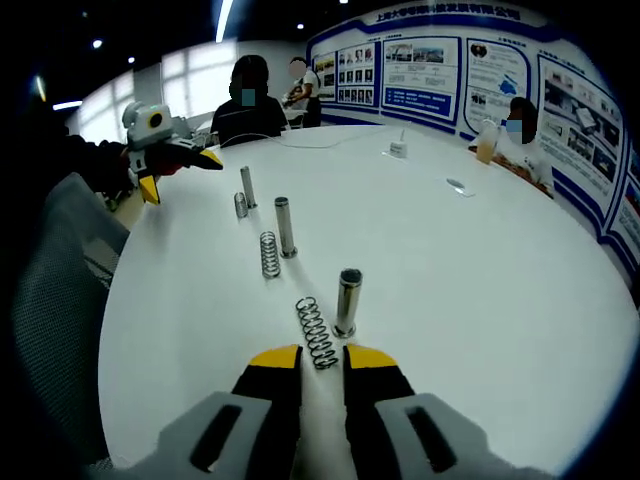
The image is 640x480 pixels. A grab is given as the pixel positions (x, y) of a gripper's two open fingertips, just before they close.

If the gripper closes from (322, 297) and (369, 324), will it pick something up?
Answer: Yes

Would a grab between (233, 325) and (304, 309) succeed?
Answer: No

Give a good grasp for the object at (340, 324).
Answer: [[306, 304], [386, 311]]

